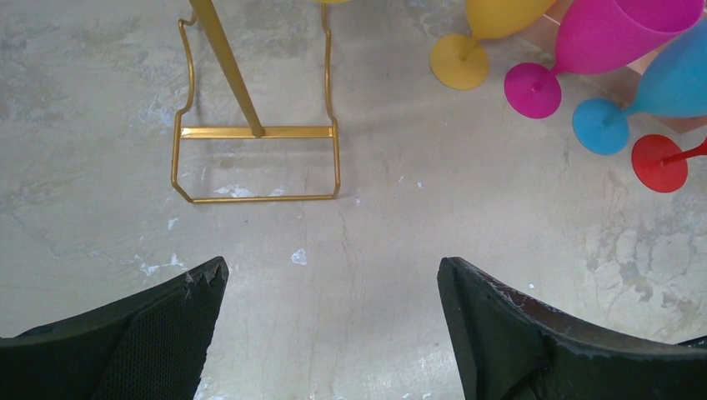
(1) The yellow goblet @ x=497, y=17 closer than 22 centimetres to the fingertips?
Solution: No
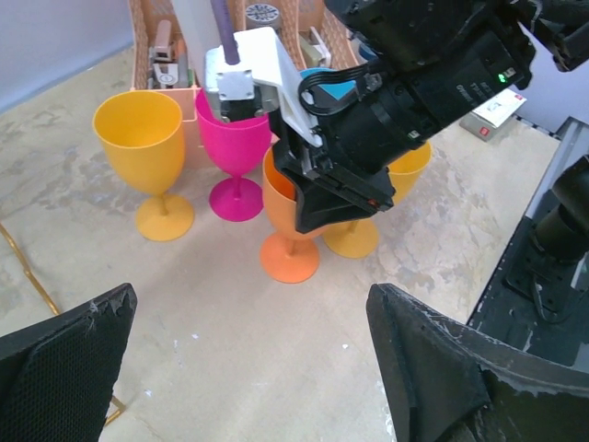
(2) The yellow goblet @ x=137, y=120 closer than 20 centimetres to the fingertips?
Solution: No
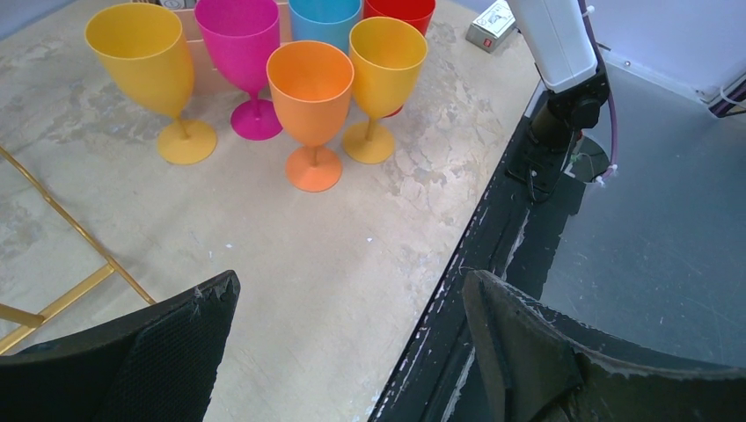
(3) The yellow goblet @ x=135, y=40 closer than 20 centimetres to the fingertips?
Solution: No
